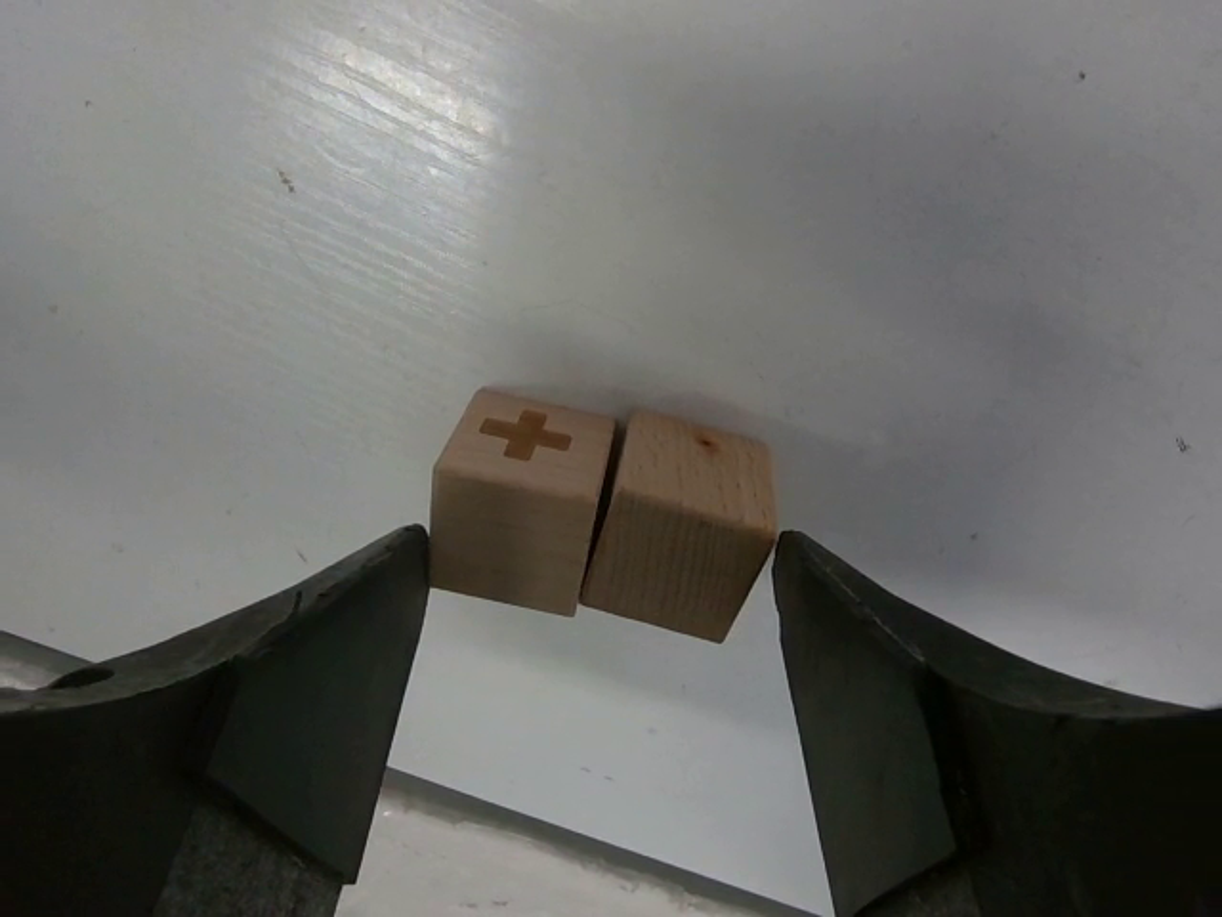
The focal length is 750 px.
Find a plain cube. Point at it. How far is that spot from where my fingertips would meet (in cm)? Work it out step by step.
Where the fingertips would meet: pixel (599, 548), depth ≈ 14.9 cm
Plain cube: pixel (682, 518), depth ≈ 13.0 cm
Forward = object depth - fingertip depth = 13.0 - 14.9 = -1.9 cm
Right of the fingertips ≈ 1.5 cm
Down from the fingertips ≈ -0.7 cm
Distance = √(forward² + right² + down²) = √((-1.9)² + 1.5² + (-0.7)²) = 2.5 cm
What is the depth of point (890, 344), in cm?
14.0
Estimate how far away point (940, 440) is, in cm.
15.0
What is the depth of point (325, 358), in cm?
15.5
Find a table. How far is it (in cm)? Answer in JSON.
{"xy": [919, 211], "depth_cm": 12.6}
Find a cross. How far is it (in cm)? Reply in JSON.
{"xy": [520, 499], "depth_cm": 13.1}
